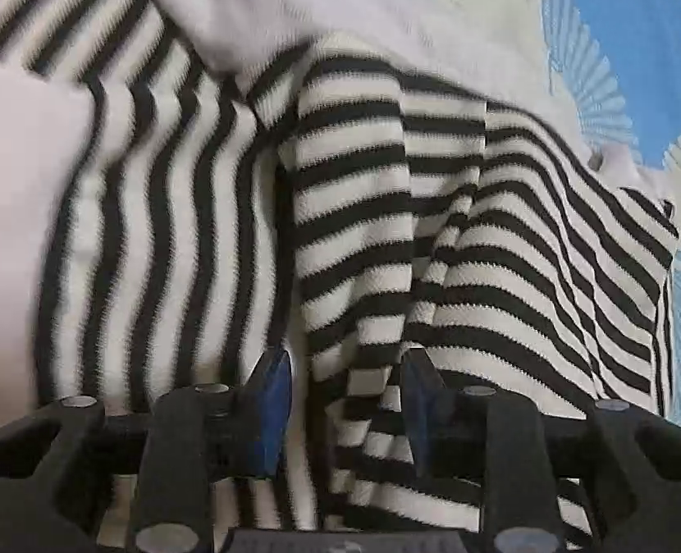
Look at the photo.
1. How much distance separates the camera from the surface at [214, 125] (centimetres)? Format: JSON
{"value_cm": 18}
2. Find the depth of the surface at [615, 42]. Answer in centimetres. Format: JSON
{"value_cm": 44}
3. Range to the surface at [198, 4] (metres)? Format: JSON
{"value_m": 0.18}
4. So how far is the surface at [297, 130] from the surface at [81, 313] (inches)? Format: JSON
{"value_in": 3}
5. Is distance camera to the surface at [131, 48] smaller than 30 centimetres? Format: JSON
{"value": true}
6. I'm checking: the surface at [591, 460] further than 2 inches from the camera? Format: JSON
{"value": true}
